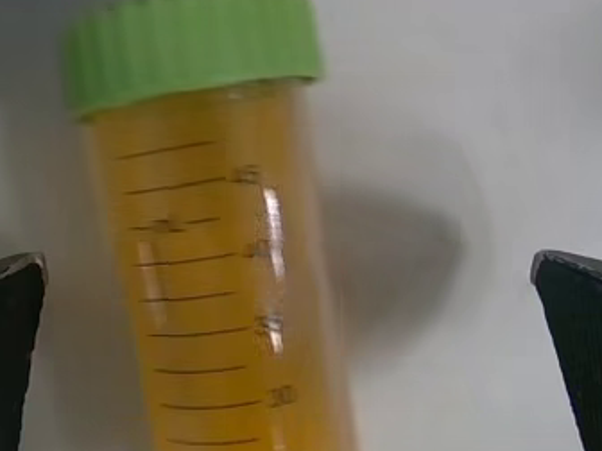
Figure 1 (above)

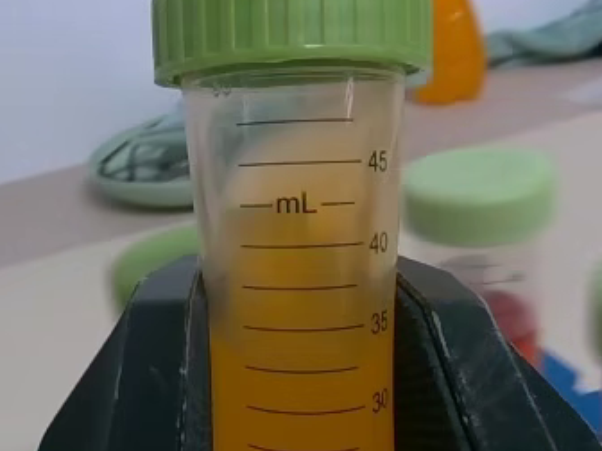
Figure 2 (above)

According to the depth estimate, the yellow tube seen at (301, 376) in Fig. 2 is 84 millimeters from the camera.
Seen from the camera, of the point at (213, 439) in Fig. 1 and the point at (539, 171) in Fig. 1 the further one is the point at (539, 171) in Fig. 1.
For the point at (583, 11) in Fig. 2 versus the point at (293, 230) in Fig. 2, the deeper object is the point at (583, 11) in Fig. 2.
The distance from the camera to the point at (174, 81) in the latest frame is 84 millimeters.
